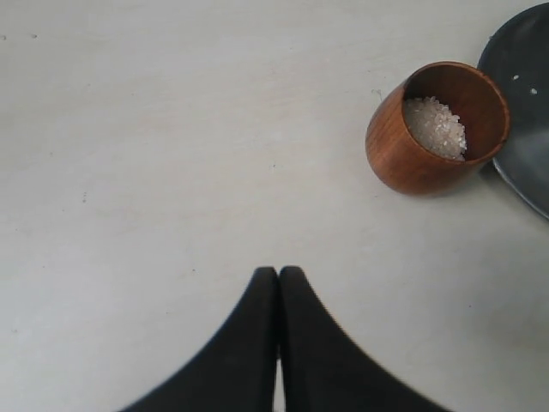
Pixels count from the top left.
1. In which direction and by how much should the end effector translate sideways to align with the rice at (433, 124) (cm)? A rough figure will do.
Right 11 cm.
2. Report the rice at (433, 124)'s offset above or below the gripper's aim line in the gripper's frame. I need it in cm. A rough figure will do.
Up 1 cm.
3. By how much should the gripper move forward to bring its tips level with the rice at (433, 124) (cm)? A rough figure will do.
18 cm.
